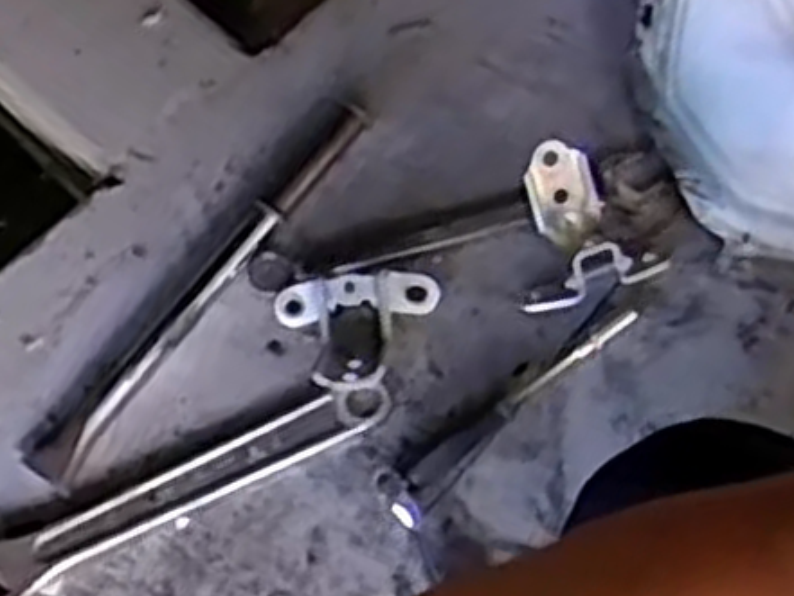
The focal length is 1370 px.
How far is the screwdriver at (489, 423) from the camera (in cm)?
89.4
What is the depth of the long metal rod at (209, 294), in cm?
93.5
